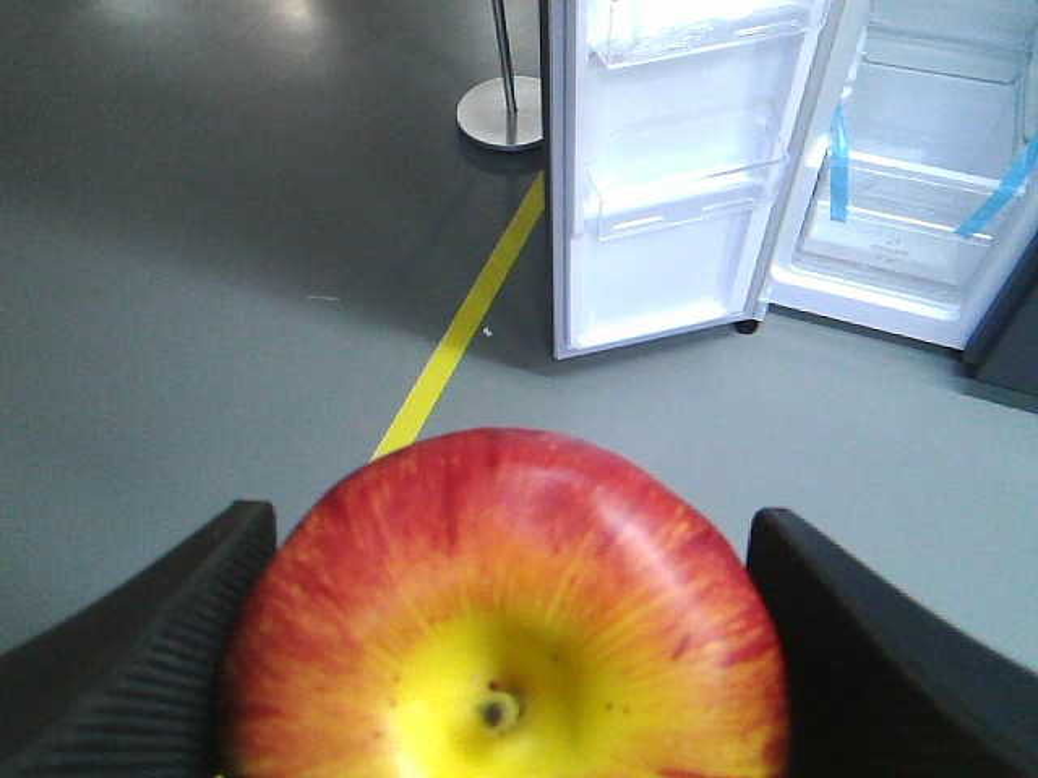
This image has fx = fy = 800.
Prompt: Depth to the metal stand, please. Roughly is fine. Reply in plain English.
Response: The metal stand sits about 192 cm away.

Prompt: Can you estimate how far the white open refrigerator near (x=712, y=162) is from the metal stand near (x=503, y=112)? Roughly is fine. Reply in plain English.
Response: I get 89 cm.

